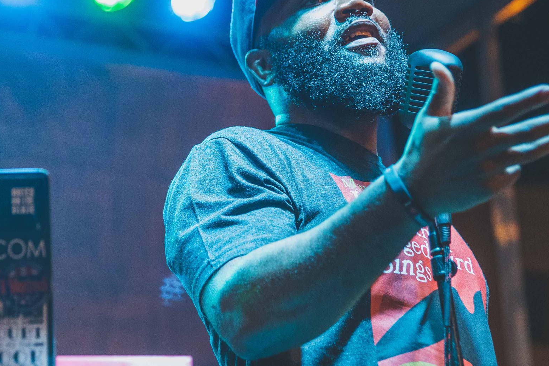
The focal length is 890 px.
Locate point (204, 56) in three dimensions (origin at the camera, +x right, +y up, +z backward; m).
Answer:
(-0.35, 0.64, -4.48)

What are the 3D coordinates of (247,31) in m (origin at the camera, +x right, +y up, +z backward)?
(-0.06, 0.36, -2.10)

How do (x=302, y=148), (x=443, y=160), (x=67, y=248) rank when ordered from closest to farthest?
1. (x=443, y=160)
2. (x=302, y=148)
3. (x=67, y=248)

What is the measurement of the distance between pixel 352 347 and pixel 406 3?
321 cm

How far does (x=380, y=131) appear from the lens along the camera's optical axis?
470 cm

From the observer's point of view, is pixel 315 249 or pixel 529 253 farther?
pixel 529 253

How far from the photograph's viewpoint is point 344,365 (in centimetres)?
139

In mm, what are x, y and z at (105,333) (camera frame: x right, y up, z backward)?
(-751, -671, -3960)

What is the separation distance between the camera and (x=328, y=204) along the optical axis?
1547mm

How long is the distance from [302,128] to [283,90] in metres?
0.15

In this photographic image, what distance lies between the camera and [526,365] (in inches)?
163

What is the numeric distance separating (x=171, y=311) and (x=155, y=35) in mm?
1344

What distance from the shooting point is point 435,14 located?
14.6 ft

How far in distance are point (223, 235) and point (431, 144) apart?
38cm

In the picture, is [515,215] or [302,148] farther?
[515,215]

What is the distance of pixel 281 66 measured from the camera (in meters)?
1.94

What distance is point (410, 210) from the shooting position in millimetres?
1131

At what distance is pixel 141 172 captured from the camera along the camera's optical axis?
13.7ft

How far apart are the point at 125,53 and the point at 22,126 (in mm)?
630

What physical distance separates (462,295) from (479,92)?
3.04 m

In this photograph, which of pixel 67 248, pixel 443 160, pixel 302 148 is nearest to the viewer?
pixel 443 160

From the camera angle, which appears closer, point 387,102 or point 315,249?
point 315,249

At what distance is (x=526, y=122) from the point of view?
1.07 m
